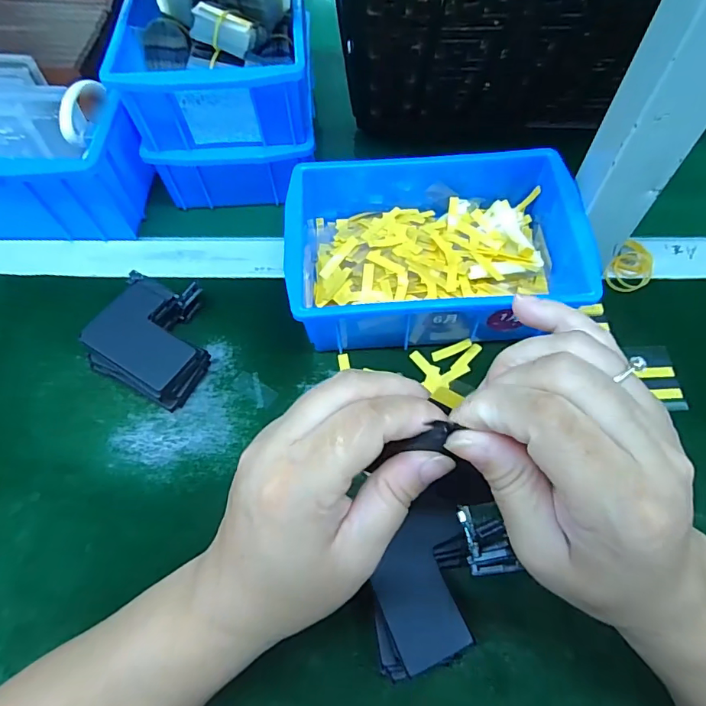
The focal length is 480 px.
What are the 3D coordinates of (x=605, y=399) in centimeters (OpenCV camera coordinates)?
(8.0, 1.5, 14.6)

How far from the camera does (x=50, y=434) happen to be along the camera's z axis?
33.1cm

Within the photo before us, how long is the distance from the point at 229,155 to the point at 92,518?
0.275 m

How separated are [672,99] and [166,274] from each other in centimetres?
34.6

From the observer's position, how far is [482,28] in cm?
29.7

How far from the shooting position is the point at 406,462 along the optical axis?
181 millimetres

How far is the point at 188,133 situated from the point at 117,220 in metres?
0.094

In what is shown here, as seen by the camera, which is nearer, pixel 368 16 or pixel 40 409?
pixel 368 16

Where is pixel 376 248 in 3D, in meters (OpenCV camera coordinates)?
(0.019, -0.078, 0.357)

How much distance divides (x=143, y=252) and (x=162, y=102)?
0.118m

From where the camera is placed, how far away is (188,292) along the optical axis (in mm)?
353

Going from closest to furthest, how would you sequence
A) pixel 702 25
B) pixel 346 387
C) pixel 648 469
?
pixel 648 469 → pixel 346 387 → pixel 702 25

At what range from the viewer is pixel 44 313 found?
374 mm

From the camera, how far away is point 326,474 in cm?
15.8

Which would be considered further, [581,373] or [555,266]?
[555,266]

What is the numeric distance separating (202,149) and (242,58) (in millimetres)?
70

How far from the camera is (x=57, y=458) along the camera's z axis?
32.3 cm

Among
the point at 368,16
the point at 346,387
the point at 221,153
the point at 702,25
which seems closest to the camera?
the point at 346,387

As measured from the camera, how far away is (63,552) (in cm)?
29.3

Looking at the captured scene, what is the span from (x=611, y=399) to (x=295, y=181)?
27.4cm

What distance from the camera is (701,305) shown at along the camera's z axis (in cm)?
35.6

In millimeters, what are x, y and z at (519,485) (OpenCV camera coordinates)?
(58, 46, 162)

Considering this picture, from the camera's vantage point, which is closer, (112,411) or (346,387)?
(346,387)
